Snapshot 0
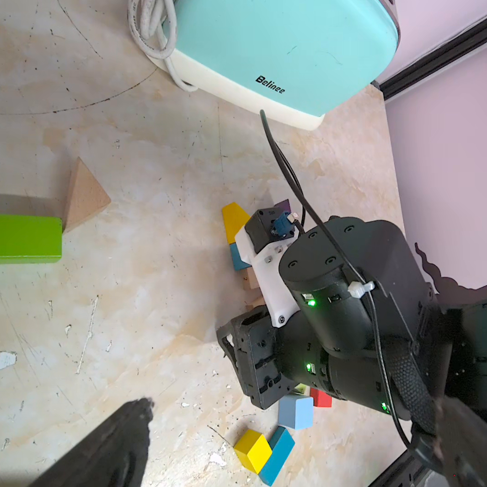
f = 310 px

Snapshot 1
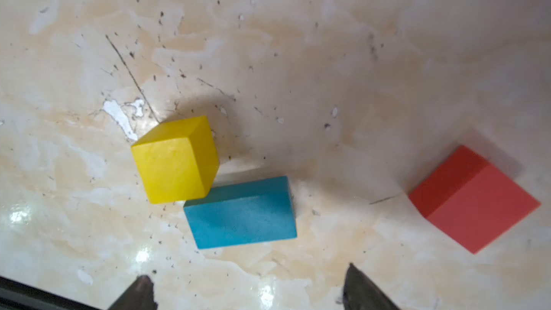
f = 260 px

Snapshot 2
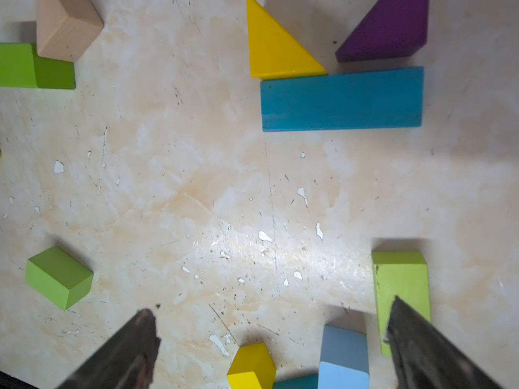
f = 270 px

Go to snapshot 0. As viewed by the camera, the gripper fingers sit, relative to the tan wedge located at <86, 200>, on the right.
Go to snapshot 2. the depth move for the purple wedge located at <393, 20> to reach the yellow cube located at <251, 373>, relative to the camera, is farther
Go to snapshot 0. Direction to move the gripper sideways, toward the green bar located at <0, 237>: left.
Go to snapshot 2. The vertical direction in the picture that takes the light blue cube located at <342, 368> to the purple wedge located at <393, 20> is up.
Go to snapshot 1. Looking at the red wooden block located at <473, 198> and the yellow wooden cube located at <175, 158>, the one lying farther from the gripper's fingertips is the red wooden block.
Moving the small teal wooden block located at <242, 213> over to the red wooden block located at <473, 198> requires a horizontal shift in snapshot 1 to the right.
